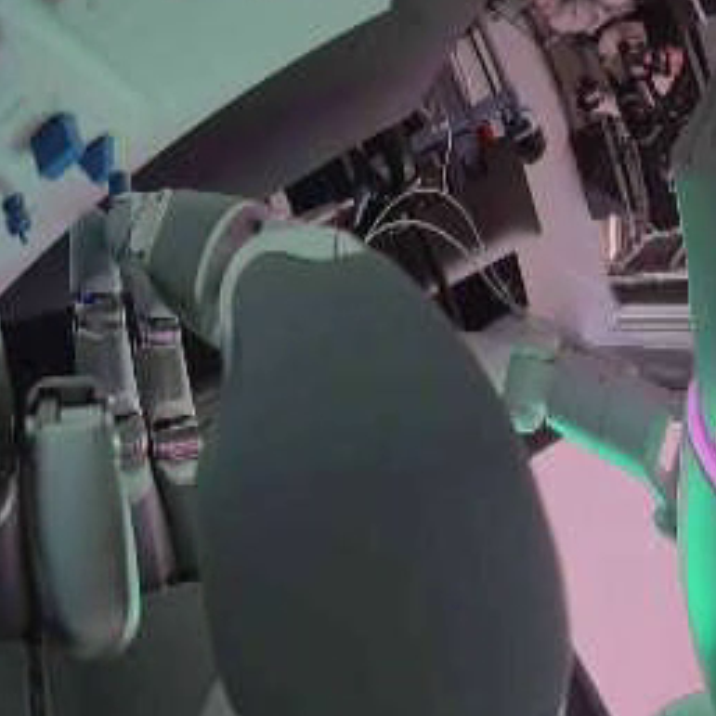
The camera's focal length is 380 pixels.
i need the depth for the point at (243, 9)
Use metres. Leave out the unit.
0.142
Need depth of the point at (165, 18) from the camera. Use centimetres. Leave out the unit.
11.5
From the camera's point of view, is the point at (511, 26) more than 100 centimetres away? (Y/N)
Y
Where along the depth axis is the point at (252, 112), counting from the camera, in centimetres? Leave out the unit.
26.8
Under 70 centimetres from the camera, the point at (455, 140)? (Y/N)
N
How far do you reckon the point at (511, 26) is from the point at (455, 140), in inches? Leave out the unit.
71.1
